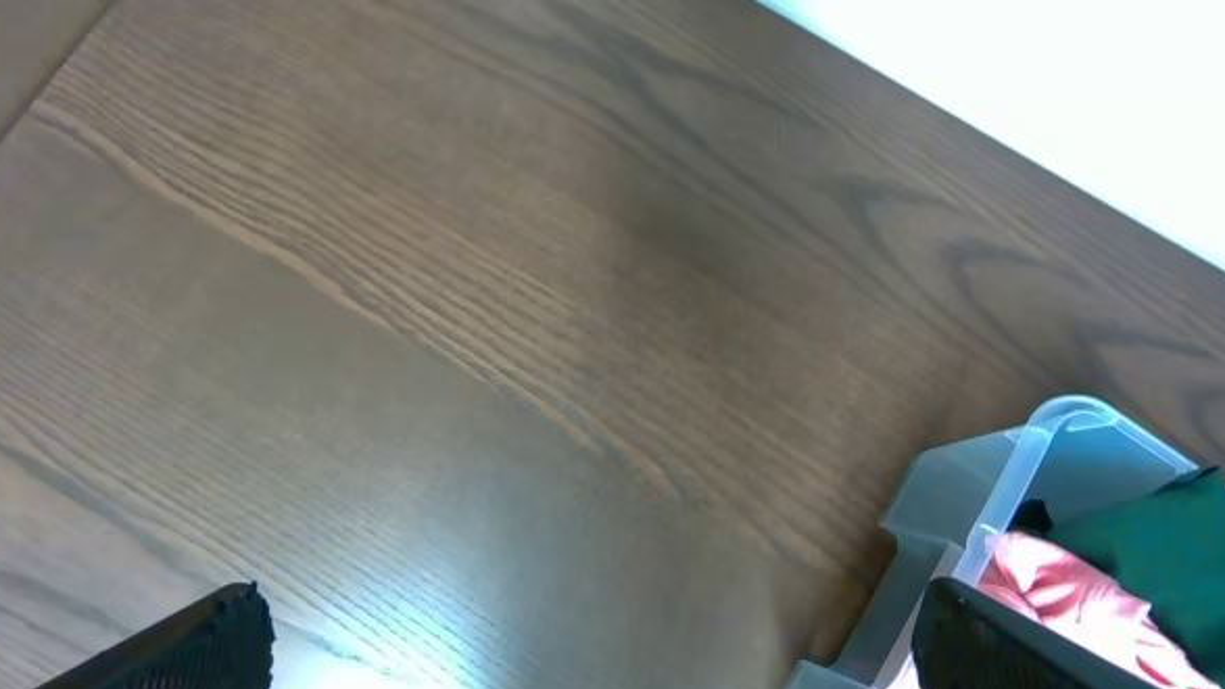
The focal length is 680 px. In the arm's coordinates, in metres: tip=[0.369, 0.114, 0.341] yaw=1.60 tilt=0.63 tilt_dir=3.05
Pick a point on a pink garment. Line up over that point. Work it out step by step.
Pink garment: pixel (1040, 577)
Spot straight below the gripper: (522, 519)
Offset right in the picture ≈ 0.258 m
Offset up in the picture ≈ -0.023 m
Picture right, in the arm's axes = (cos(yaw), sin(yaw)) = (cos(1.60), sin(1.60)) = (-0.029, 1.000)
Picture up, in the arm's axes = (-sin(yaw), cos(yaw)) = (-1.000, -0.029)
Move = offset right × picture right + offset up × picture up = 0.258 × (-0.029, 1.000) + (-0.023) × (-1.000, -0.029) = (0.016, 0.259) m
Target = tip + move = (0.369, 0.114) + (0.016, 0.259) = (0.385, 0.373) m
Distance to move = √(0.016² + 0.259²) = 0.259 m
Lined up before the move (within 0.02 m)? 0.259 ≥ 0.02, so no
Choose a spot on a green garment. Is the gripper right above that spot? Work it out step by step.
Green garment: pixel (1161, 541)
Spot straight below the gripper: (522, 519)
Offset right in the picture ≈ 0.308 m
Offset up in the picture ≈ -0.003 m
Picture right, in the arm's axes = (cos(yaw), sin(yaw)) = (cos(1.60), sin(1.60)) = (-0.029, 1.000)
Picture up, in the arm's axes = (-sin(yaw), cos(yaw)) = (-1.000, -0.029)
Move = offset right × picture right + offset up × picture up = 0.308 × (-0.029, 1.000) + (-0.003) × (-1.000, -0.029) = (-0.006, 0.308) m
Target = tip + move = (0.369, 0.114) + (-0.006, 0.308) = (0.363, 0.422) m
Distance to move = √((-0.006)² + 0.308²) = 0.308 m
Lined up (within 0.02 m)? 0.308 ≥ 0.02, so no
